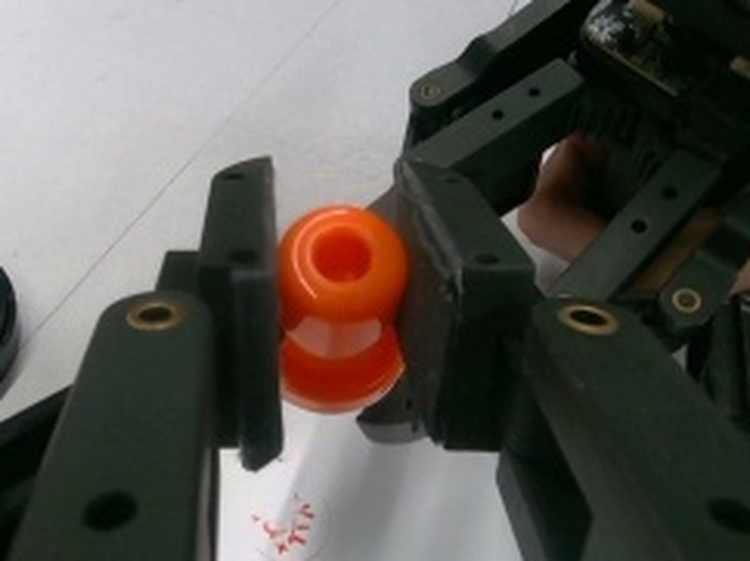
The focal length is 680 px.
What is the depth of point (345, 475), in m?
0.189
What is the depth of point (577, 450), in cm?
6.2
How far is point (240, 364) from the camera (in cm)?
8.0
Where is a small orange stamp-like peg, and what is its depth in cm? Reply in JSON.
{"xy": [339, 246], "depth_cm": 9.9}
